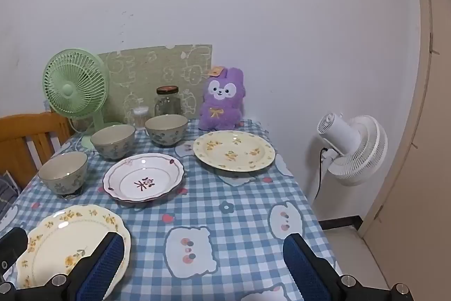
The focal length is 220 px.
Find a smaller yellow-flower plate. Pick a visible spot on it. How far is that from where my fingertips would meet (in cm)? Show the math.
Where the fingertips would meet: at (204, 236), depth ~ 12.9 cm
Smaller yellow-flower plate: at (225, 149), depth ~ 57.7 cm
Ahead = object depth - fingertip depth = 57.7 - 12.9 = 44.8 cm
Right of the fingertips ~ 5.8 cm
Down from the fingertips ~ -10.8 cm
Distance = sqrt(ahead**2 + right**2 + down**2) = sqrt(44.8**2 + 5.8**2 + (-10.8)**2) = 46.4 cm
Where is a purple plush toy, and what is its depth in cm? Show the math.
Pixel: (225, 91)
Edge pixels: (203, 96), (241, 103)
Size in the image = sqrt((241 - 203)**2 + (103 - 96)**2) = 39 px
Actual size ~ 12.3 cm
Distance from the camera = focal length * actual size / size in the image = 220 * 12.3 / 39 = 69.4 cm
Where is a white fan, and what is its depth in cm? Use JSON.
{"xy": [357, 143], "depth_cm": 61.7}
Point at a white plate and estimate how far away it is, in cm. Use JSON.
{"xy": [139, 178], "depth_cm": 47.7}
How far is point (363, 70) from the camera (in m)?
0.65
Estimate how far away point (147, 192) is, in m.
0.44
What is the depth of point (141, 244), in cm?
33.3
